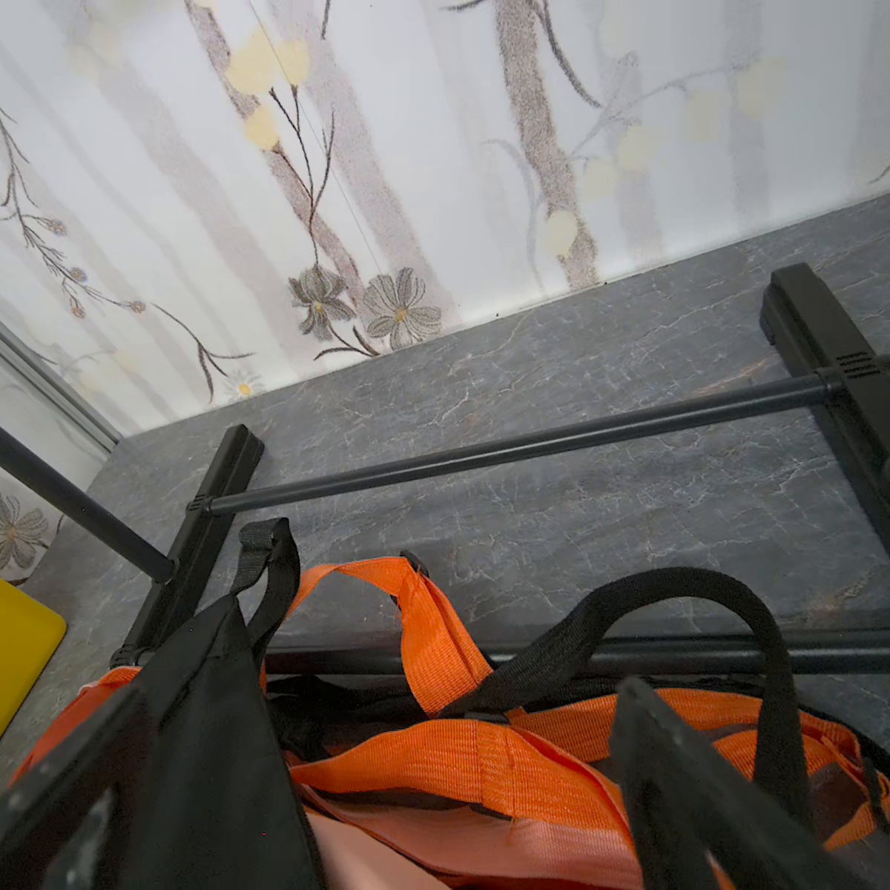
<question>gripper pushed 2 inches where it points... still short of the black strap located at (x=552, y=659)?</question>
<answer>Yes</answer>
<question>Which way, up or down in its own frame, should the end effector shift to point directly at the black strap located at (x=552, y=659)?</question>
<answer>Down</answer>
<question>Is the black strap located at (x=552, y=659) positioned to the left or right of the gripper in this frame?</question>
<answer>Right</answer>
